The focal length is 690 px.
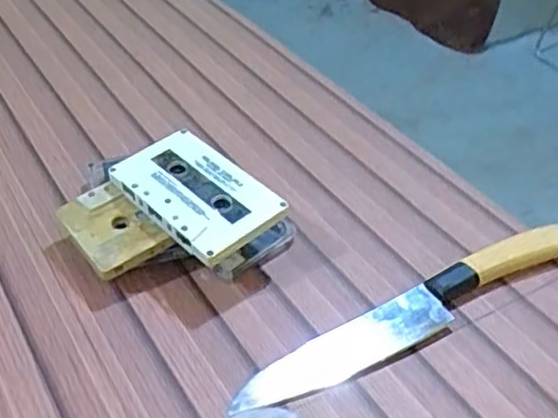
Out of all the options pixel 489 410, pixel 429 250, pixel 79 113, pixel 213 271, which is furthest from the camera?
pixel 79 113

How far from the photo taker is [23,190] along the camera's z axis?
464mm

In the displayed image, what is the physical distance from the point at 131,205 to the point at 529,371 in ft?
0.811

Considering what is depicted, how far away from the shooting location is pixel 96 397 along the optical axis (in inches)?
13.52

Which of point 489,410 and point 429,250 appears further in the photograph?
point 429,250

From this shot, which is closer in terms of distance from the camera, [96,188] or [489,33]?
[96,188]

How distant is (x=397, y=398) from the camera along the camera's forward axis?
0.369 metres

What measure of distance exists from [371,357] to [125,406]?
0.135m

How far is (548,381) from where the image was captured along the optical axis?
15.43 inches

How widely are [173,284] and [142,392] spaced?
0.258ft

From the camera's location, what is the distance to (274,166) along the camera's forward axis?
1.745 feet

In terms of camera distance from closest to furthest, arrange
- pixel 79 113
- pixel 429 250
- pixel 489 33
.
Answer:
pixel 429 250 < pixel 79 113 < pixel 489 33

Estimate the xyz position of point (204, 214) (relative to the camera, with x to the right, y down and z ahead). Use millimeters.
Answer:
(-44, 3, 405)

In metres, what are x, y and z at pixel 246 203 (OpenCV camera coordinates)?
(-0.020, -0.003, 0.417)

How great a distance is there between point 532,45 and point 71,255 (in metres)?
2.374

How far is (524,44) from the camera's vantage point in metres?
2.484

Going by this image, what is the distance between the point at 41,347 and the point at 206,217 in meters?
0.118

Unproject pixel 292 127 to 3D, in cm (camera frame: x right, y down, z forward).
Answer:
(1.0, -6.5, 54.8)

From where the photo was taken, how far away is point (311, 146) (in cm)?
53.7

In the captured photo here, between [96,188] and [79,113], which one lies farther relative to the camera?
[79,113]

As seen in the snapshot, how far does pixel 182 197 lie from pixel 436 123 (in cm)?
153.7

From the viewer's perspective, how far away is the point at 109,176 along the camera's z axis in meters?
0.432

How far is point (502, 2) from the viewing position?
7.785ft
